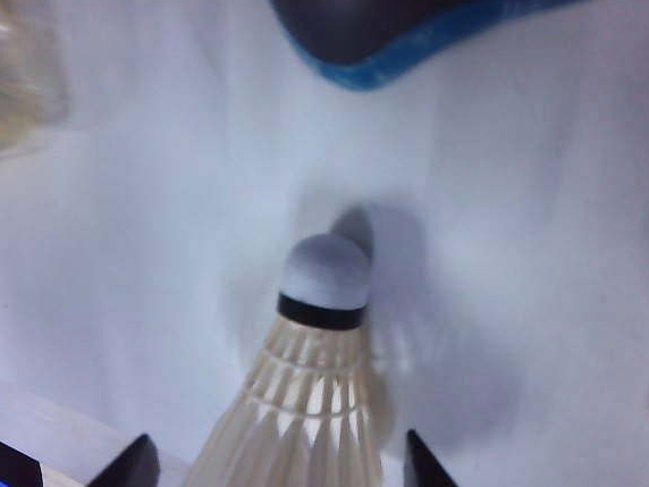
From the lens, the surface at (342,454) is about 14.1cm away.
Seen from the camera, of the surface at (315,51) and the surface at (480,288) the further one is the surface at (480,288).
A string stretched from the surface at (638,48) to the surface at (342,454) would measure 12.3cm.
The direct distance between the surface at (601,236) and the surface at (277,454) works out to 10.1cm.
